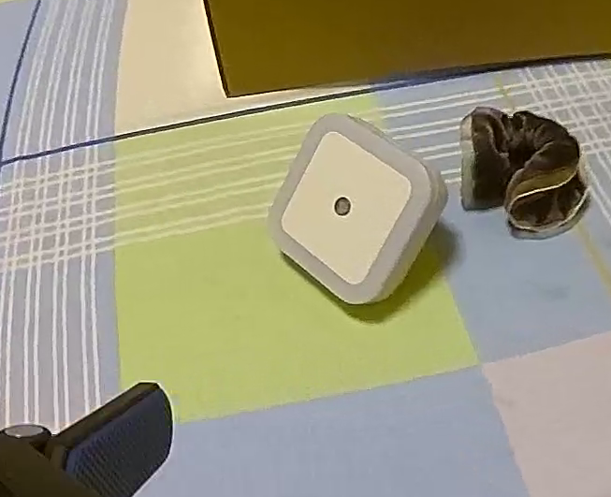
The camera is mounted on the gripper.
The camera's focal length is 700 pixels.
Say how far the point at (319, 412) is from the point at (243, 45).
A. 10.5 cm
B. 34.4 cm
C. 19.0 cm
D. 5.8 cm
C
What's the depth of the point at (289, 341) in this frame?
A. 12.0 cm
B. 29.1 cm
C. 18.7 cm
B
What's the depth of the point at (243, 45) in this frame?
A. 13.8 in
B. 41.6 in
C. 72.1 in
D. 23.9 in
A
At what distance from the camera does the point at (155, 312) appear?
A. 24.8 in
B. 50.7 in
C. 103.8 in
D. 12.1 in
D
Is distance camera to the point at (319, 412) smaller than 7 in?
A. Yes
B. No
B
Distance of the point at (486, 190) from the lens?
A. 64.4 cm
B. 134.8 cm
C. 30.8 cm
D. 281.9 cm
C
